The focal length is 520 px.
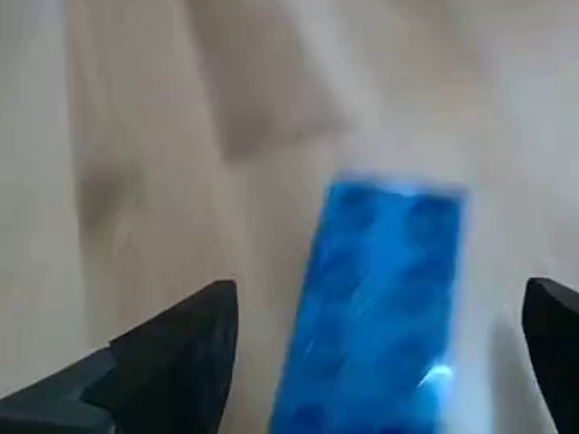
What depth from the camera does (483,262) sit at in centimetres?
13.1

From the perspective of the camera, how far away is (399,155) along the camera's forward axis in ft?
0.490

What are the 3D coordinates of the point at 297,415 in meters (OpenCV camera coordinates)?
(0.002, 0.038, 0.100)

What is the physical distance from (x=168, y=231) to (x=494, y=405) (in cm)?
9.5

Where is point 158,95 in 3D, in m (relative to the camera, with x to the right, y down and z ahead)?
(-0.042, -0.039, 0.173)

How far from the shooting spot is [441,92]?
158 millimetres

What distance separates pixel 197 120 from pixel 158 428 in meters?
0.110

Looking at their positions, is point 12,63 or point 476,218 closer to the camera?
point 476,218

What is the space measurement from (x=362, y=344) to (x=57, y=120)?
12.8 cm

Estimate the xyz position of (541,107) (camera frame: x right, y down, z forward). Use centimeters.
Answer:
(7.5, -3.3, 15.0)

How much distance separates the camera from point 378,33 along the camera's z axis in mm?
173

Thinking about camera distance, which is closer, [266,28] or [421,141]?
[421,141]

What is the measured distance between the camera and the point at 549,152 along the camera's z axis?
0.143 metres

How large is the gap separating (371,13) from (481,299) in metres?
0.106

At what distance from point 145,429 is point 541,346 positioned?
71 millimetres

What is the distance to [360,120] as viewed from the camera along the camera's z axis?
0.516ft

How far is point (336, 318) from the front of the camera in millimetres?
106

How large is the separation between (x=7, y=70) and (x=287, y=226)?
12.0 cm

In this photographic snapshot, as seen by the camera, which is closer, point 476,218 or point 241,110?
point 476,218

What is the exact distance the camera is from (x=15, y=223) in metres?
0.157

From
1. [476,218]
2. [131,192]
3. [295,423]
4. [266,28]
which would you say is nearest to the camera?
[295,423]

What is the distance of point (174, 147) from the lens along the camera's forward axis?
0.162m

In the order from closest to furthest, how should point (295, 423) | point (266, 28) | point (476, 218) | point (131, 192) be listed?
1. point (295, 423)
2. point (476, 218)
3. point (131, 192)
4. point (266, 28)
